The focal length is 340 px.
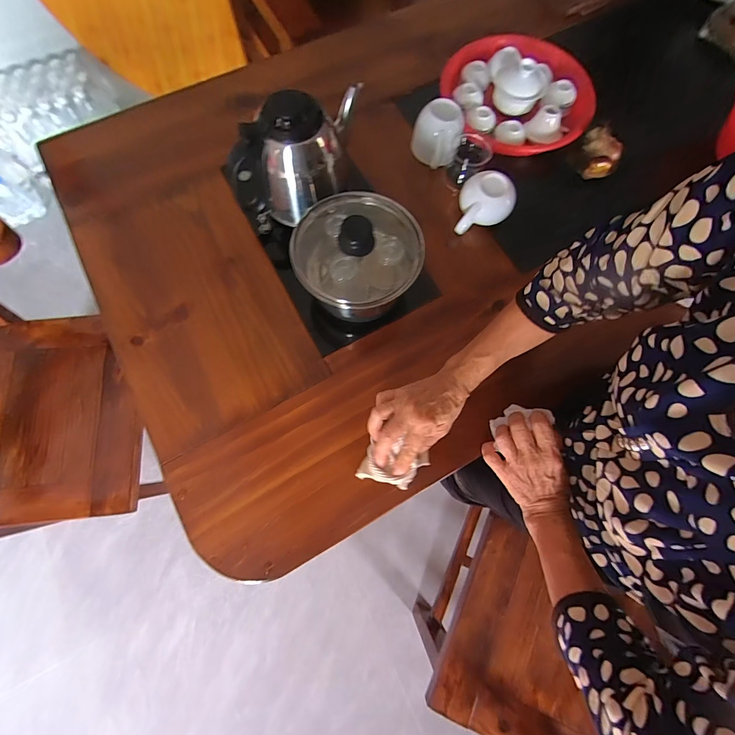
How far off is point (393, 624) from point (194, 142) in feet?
4.183

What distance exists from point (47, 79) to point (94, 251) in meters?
1.092

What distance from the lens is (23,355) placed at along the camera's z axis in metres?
0.812

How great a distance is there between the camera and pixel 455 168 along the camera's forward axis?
542 millimetres

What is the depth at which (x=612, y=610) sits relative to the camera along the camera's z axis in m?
0.313

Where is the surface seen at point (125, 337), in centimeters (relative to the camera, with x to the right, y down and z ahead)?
(-33.7, -4.2, 48.0)

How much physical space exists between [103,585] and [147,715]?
370 millimetres

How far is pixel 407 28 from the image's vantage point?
646 mm

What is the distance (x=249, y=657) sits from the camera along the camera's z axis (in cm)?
101.6

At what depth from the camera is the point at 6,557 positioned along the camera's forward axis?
1.050 m

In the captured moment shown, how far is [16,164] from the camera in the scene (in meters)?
1.248

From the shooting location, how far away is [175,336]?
19.15 inches

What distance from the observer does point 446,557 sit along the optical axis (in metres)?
1.073

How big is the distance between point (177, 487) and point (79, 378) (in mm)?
596

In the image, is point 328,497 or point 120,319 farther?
point 120,319

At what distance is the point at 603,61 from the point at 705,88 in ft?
0.621

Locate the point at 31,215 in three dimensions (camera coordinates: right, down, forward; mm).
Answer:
(-1268, -574, 1300)

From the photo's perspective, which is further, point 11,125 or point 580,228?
point 11,125

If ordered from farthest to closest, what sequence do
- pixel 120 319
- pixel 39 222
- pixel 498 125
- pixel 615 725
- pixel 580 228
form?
pixel 39 222
pixel 580 228
pixel 498 125
pixel 120 319
pixel 615 725

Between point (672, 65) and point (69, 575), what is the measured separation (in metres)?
1.975

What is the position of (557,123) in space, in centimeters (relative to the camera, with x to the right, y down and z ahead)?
(31.1, -39.8, 56.2)

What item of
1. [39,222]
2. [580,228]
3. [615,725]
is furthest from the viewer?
[39,222]

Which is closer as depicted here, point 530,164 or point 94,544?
point 530,164
